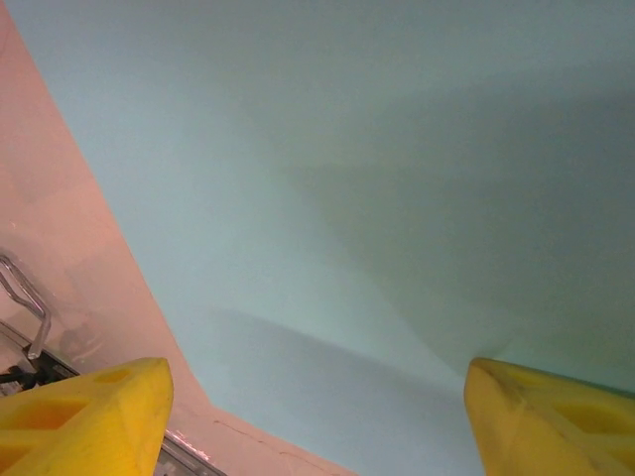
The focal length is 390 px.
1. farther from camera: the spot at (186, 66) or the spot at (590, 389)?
the spot at (186, 66)
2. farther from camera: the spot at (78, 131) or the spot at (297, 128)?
the spot at (78, 131)
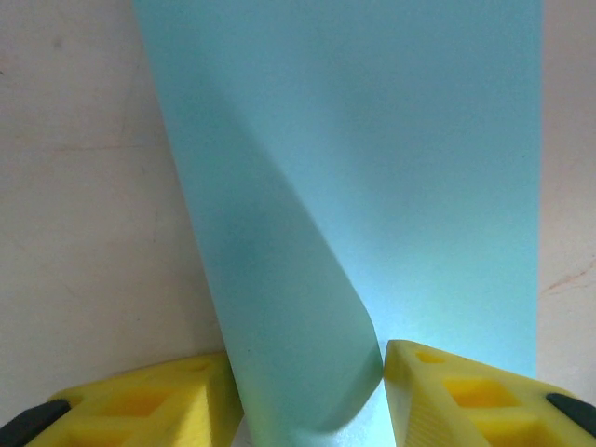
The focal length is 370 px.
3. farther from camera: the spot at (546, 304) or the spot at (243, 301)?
the spot at (546, 304)
